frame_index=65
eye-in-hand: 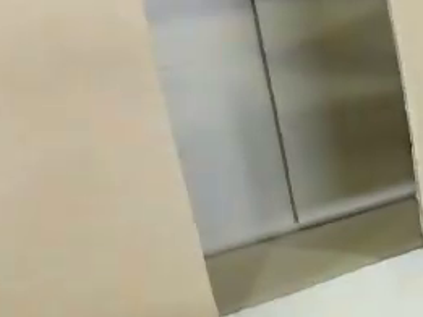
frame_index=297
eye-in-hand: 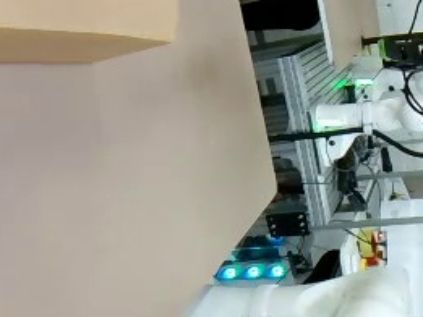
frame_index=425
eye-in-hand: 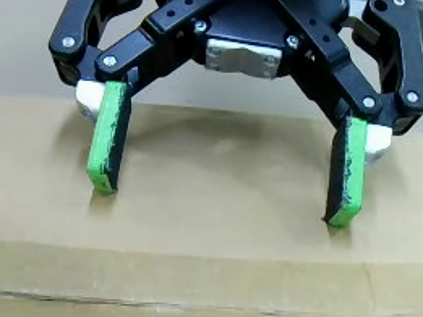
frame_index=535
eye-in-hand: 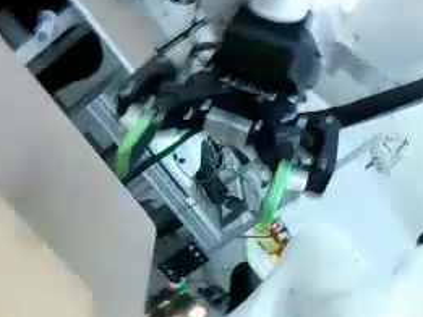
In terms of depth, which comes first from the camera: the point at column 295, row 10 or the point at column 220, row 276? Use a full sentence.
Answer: When the point at column 295, row 10 and the point at column 220, row 276 are compared by distance to the camera, the closer is the point at column 295, row 10.
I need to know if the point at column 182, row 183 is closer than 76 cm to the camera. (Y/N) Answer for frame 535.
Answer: N
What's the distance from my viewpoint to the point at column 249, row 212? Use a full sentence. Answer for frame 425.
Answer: The point at column 249, row 212 sits 21.5 cm from the camera.
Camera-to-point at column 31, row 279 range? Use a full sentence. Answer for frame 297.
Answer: The depth of the point at column 31, row 279 is 51.5 cm.
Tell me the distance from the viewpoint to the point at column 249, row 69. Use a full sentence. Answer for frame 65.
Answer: From the look of it, the point at column 249, row 69 is 39.4 cm from the camera.
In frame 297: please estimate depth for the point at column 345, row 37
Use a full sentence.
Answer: Seen from the camera, the point at column 345, row 37 lies at a depth of 181.3 cm.
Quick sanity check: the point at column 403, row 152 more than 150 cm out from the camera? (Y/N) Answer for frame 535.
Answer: Y
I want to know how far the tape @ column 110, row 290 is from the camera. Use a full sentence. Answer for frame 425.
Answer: Looking through the camera, the tape @ column 110, row 290 is about 17.5 cm away.
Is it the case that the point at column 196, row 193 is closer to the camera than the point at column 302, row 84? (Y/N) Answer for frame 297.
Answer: Y
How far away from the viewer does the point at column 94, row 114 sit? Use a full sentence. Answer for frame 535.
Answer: Along the camera's viewing axis, the point at column 94, row 114 is 167.5 cm out.
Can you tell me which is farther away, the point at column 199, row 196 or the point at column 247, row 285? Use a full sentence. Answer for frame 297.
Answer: Of the point at column 199, row 196 and the point at column 247, row 285, the more remote from the camera is the point at column 247, row 285.
